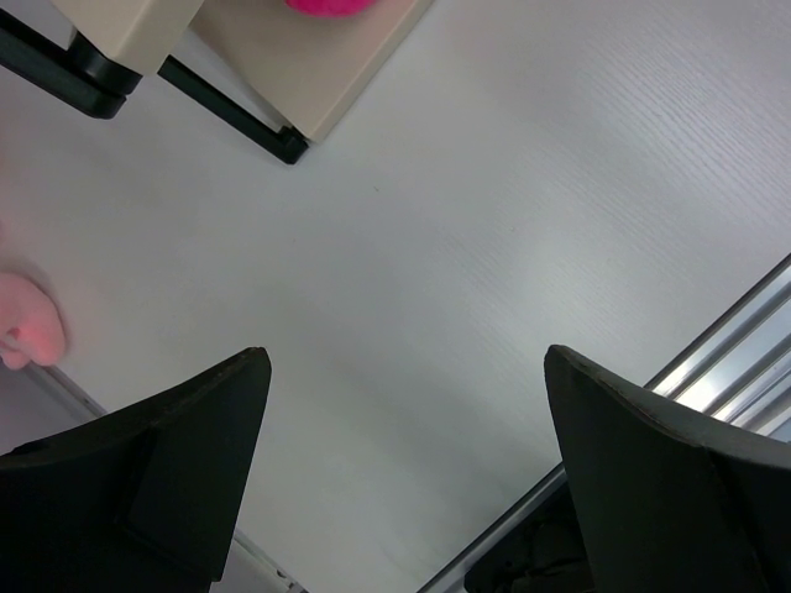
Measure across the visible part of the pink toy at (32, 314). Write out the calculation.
Real size ≈ 7.2 cm
Edges: (32, 283), (32, 360)
Apparent size = 360 - 283 = 77 px
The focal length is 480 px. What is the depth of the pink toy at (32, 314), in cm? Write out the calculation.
Depth = focal length · real size / apparent size = 480 · 7.2 / 77 = 44.9 cm
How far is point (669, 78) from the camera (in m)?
0.351
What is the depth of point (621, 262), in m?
0.379
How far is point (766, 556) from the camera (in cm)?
6.0
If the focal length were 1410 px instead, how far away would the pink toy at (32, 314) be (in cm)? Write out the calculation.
Depth = focal length · real size / apparent size = 1410 · 7.2 / 77 = 131.8 cm
